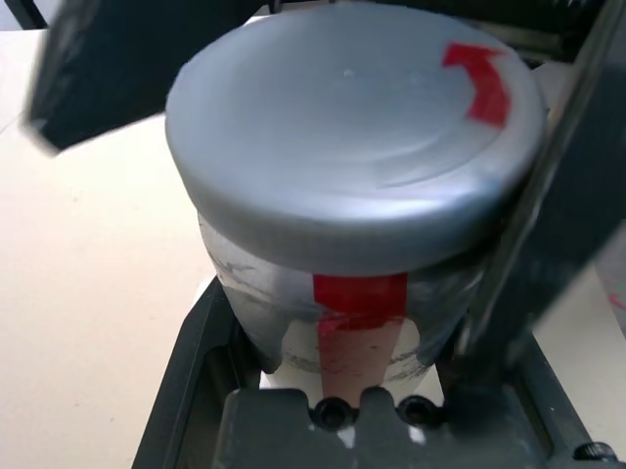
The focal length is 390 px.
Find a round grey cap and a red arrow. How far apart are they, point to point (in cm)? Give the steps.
Round grey cap: pixel (350, 139), depth ~ 5.6 cm
Red arrow: pixel (490, 107), depth ~ 5.8 cm
Gap across the image ~ 2.2 cm
Depth gap = 5.8 - 5.6 = 0.2 cm
Straight-line distance = sqrt(gap across the image**2 + depth gap**2) = sqrt(2.2**2 + 0.2**2) = 2.2 cm
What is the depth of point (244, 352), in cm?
8.7
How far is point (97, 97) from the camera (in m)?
0.081
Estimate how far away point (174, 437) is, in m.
0.066
